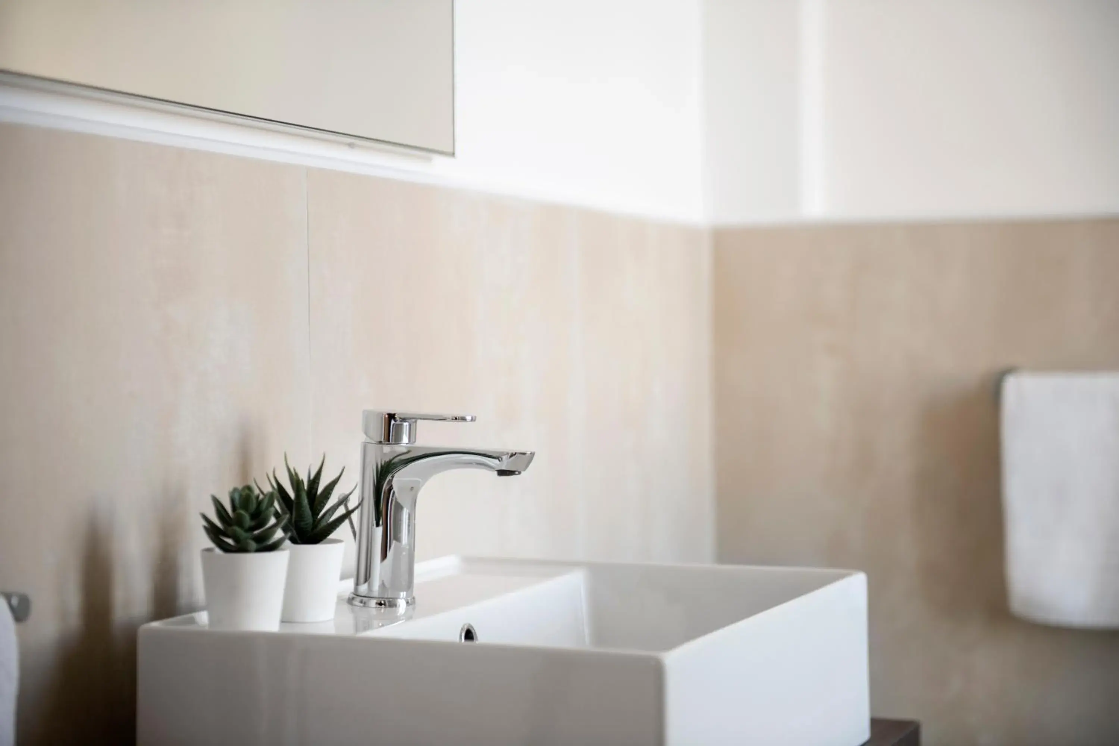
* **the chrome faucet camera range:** 165cm
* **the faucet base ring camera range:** 163cm
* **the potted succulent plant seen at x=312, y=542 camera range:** 157cm
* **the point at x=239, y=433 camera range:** 163cm
